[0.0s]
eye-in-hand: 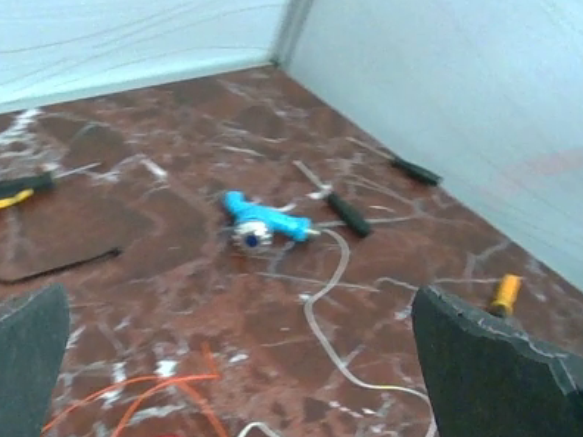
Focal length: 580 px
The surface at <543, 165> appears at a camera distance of 80.8 centimeters.
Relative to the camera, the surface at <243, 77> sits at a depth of 89.6 centimeters.
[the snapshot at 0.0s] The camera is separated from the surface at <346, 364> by 53.2 centimeters.
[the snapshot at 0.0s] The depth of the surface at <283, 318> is 54.7 centimeters.
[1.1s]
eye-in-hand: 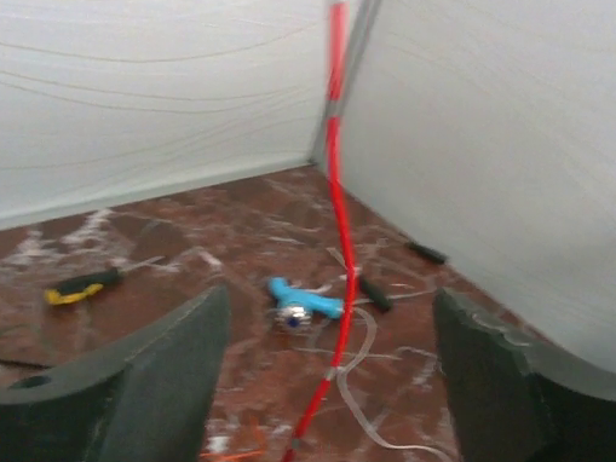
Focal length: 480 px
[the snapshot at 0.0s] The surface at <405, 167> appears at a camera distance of 83.1 centimeters.
